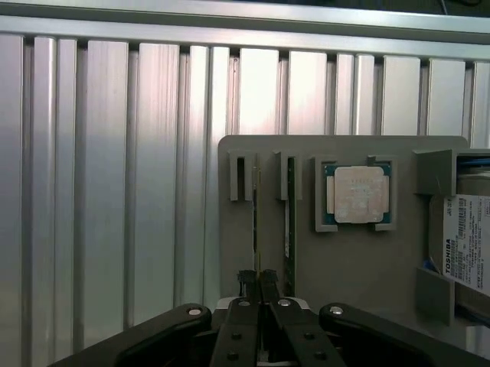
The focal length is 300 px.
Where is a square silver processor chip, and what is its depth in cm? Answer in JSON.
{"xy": [357, 189], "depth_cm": 22.8}
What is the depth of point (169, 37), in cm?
23.9
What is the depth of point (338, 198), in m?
0.227
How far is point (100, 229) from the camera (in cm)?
23.9
